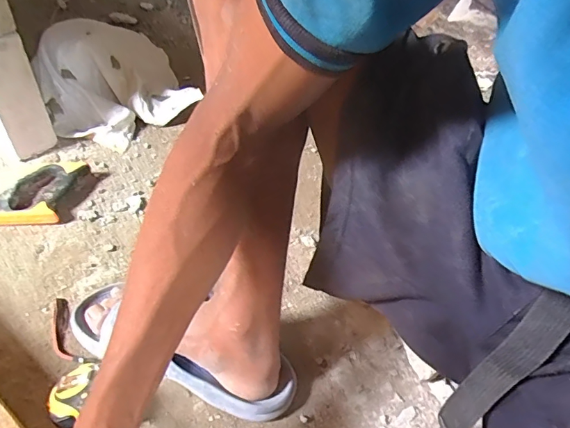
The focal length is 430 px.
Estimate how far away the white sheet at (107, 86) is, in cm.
81.8
